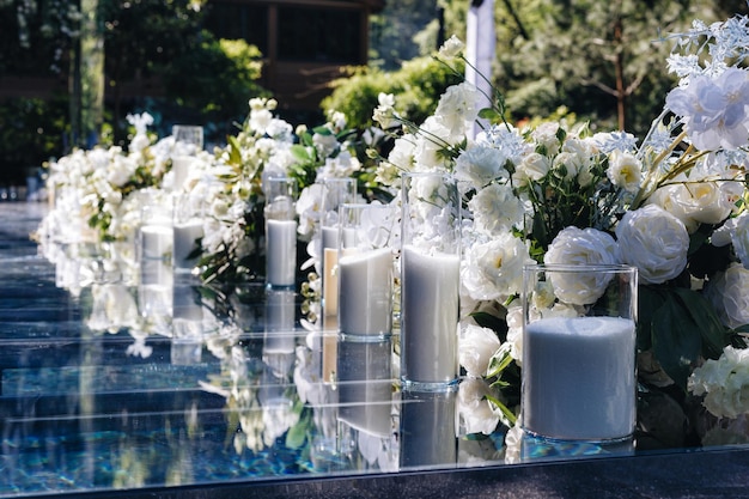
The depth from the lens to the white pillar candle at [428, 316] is 2.40 metres.
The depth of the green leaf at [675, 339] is 2.27 metres.
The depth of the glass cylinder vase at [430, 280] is 2.40 metres.
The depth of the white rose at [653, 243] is 2.31 metres.
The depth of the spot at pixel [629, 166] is 2.36 metres.
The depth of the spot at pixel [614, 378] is 2.12 metres.
